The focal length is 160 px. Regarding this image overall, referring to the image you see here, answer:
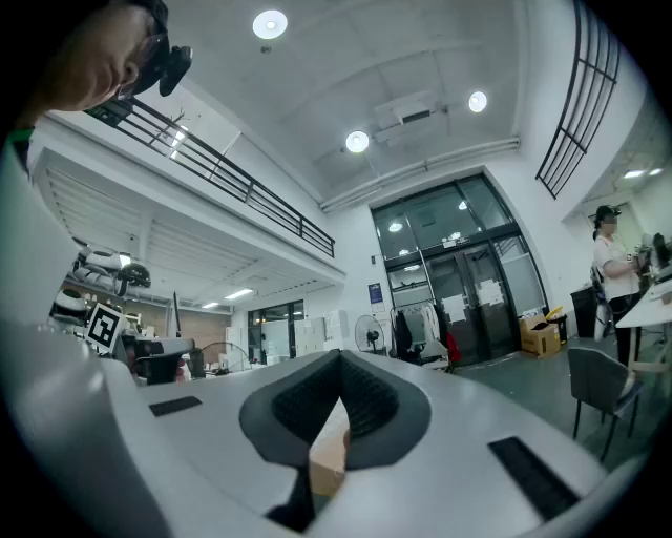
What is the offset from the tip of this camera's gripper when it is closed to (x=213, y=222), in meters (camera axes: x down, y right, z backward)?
(-0.664, -1.489, -1.453)

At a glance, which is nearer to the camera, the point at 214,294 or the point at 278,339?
the point at 214,294

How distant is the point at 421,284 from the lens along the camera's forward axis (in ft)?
11.78

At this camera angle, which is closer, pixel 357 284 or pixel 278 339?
pixel 357 284

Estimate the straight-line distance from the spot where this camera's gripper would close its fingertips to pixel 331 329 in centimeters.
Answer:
377.8

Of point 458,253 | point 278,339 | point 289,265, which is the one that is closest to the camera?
point 289,265

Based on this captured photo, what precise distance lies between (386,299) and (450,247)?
6.656ft

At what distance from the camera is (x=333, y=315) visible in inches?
146.70

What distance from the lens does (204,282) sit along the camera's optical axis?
3552 mm

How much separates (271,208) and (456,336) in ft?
15.49

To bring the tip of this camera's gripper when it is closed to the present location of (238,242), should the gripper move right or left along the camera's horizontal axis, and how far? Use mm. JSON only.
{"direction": "left", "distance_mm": 1335}

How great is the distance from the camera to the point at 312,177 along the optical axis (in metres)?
4.54

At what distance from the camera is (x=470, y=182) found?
351.4cm

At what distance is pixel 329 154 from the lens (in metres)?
4.13

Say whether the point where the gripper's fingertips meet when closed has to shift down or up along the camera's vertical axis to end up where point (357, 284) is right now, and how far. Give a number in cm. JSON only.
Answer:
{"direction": "down", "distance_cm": 22.4}

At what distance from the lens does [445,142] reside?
3.52 m

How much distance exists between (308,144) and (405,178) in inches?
115.89

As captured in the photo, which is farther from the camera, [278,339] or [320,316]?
[278,339]

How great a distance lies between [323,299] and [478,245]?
166.82 inches

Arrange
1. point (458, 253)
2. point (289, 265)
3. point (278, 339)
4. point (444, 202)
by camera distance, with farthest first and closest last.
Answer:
point (278, 339) > point (444, 202) > point (458, 253) > point (289, 265)

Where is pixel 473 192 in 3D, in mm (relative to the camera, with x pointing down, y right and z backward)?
(-2298, 3809, -3447)

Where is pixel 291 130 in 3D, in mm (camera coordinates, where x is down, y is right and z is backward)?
(-3747, -1256, -3256)

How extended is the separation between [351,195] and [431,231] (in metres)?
2.50

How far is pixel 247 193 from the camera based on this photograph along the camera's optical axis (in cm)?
225.8

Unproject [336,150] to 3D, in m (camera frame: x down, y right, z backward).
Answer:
(-3.623, -0.080, -4.015)

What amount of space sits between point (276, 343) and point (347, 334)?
3.02m

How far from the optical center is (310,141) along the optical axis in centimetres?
363.4
